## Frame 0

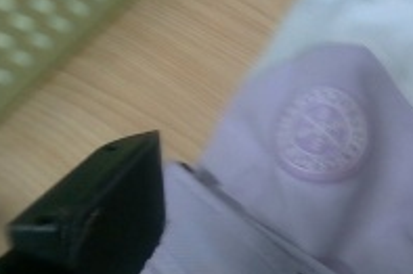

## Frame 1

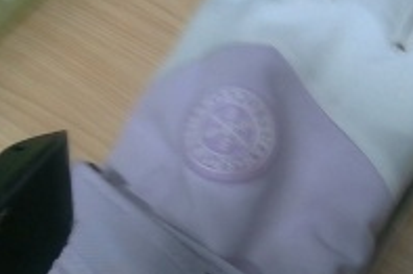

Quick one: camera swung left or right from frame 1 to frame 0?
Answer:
Left.
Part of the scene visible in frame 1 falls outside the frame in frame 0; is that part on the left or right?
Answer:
Right.
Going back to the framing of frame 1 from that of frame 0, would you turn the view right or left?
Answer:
Right.
